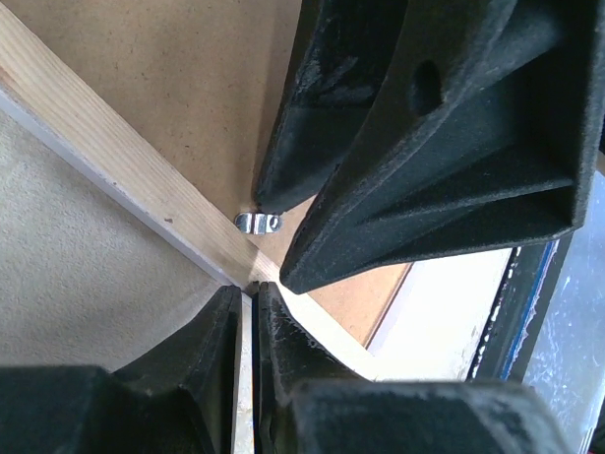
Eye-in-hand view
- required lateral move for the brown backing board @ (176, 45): left
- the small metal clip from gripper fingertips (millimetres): 25
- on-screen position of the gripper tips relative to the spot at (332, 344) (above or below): above
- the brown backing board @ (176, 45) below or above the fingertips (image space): above
